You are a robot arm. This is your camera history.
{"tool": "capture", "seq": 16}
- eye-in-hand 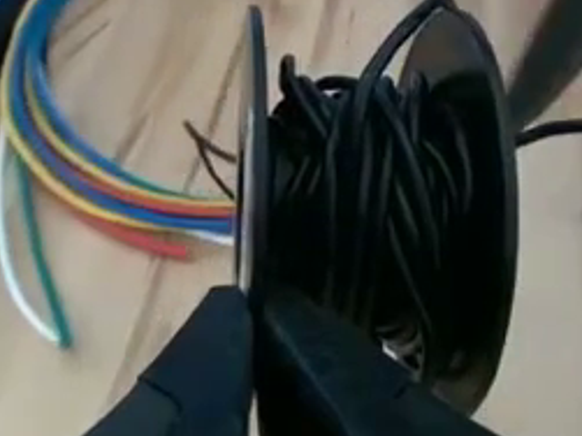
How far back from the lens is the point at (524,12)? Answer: 41.3 centimetres
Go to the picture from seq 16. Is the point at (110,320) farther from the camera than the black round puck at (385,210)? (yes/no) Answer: yes
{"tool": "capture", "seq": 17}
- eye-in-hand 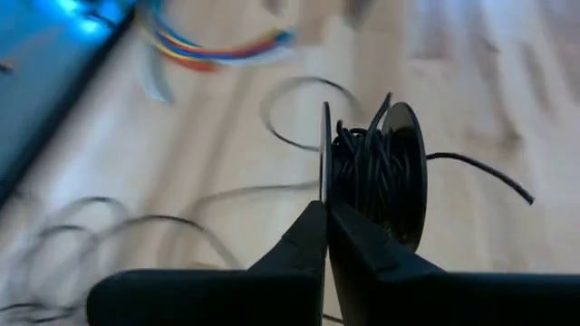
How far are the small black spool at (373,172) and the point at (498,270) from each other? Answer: 13.1 centimetres
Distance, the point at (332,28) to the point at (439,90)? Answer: 14.7 centimetres
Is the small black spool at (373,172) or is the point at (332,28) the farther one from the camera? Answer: the point at (332,28)
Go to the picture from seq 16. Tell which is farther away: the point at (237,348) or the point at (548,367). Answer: the point at (548,367)
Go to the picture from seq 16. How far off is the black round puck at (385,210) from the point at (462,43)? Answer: 2.9 centimetres
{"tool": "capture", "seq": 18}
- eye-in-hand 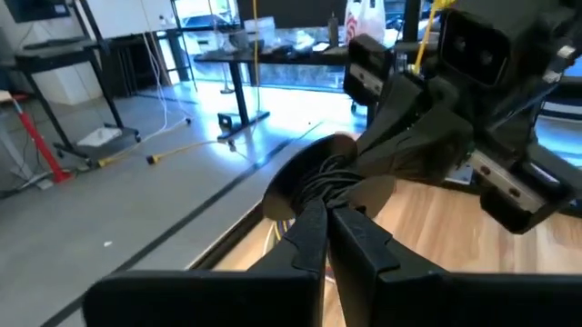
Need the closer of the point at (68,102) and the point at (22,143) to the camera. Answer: the point at (22,143)
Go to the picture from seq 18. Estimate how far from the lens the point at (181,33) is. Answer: 413.3 centimetres
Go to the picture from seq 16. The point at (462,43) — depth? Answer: 12.0 centimetres
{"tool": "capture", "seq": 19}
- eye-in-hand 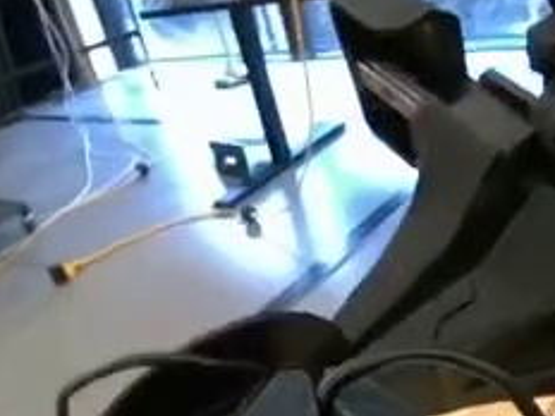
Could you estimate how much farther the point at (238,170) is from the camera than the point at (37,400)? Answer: 106.1 centimetres
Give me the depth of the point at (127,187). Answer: 349.8 centimetres
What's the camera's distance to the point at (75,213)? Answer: 336.7 centimetres
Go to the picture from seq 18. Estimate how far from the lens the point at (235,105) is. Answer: 373.0 centimetres
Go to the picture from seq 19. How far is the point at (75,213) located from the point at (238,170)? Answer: 76.3 centimetres
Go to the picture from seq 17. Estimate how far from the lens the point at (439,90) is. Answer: 26.8 centimetres
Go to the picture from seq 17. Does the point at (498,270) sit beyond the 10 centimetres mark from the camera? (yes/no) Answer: yes
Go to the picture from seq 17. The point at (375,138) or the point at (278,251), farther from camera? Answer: the point at (375,138)
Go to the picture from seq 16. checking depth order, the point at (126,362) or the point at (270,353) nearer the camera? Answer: the point at (270,353)
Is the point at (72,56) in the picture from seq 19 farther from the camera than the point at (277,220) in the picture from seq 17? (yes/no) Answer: yes
